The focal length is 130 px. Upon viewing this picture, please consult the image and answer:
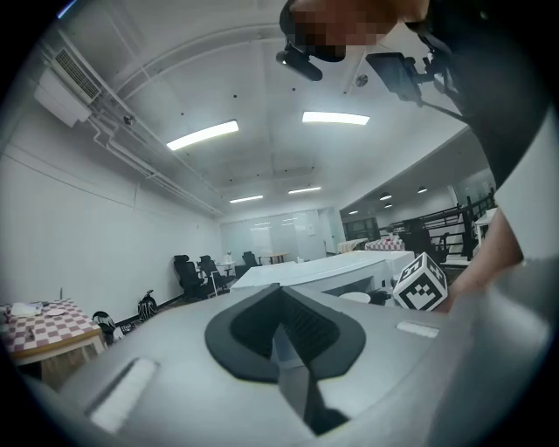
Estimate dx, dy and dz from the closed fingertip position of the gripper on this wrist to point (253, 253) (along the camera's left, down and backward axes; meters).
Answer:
(1.129, 1.401, -5.587)

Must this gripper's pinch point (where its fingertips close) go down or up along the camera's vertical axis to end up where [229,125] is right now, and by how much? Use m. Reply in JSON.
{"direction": "up", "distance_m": 1.487}

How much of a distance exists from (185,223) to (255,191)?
10.998 ft

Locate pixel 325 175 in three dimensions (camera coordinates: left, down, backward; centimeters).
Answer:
(-219.7, -214.2, -586.6)

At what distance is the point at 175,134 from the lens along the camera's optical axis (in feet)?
7.374

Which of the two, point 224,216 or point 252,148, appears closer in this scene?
point 252,148

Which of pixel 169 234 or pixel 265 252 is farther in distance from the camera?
pixel 265 252

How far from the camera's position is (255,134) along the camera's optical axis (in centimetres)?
301.9

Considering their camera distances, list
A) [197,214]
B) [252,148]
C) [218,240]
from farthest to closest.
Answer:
[218,240] > [197,214] > [252,148]

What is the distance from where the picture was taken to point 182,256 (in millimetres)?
2666

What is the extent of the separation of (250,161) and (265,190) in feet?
6.995

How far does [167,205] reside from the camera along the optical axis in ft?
9.896

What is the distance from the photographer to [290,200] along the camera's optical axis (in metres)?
6.116

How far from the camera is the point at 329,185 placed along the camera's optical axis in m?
6.188

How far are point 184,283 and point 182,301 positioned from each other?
932mm

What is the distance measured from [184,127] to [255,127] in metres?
1.649

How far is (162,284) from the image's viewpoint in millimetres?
2378

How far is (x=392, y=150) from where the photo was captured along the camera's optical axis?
9.472 ft

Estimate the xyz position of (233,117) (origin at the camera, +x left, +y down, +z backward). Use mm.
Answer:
(986, -2264, -2350)

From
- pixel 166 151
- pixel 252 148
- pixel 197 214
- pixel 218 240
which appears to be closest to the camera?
pixel 166 151

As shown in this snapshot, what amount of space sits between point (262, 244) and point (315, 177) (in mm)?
3957

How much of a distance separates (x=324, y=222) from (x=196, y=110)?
242.83 inches

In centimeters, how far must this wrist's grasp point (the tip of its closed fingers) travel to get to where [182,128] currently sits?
368.6

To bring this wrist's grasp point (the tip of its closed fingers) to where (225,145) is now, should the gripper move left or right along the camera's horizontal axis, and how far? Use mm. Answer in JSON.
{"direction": "left", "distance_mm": 1455}

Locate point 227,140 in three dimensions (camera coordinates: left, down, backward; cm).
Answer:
(133.3, -210.6, -297.9)

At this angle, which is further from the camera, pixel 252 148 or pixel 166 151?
pixel 252 148

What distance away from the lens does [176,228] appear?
10.838 feet
